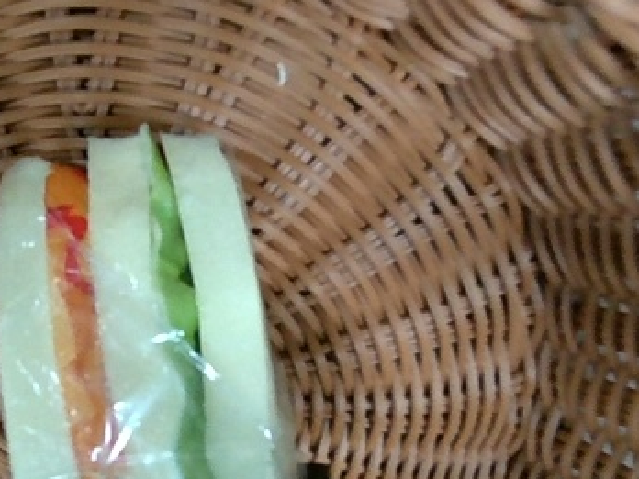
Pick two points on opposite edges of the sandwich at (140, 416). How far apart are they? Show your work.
Real size ≈ 4.8 cm
Opposite edges: (5, 428), (278, 404)
Apparent size = √((278 - 5)² + (428 - 404)²) = 274 px
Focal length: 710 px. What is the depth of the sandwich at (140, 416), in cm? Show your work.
Depth = focal length · real size / apparent size = 710 · 4.8 / 274 = 12.4 cm
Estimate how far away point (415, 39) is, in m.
0.14
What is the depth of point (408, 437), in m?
0.19
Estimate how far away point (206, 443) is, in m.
0.12
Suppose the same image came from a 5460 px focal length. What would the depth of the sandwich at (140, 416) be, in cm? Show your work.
Depth = focal length · real size / apparent size = 5460 · 4.8 / 274 = 95.6 cm
